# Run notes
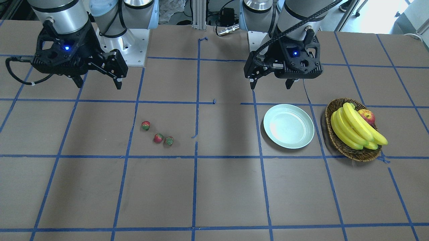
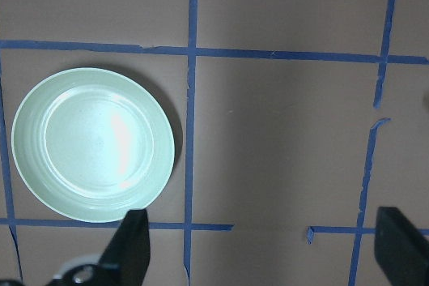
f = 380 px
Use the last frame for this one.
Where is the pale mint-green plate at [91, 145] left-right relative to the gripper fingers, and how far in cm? It's 19.9 centimetres to the left.
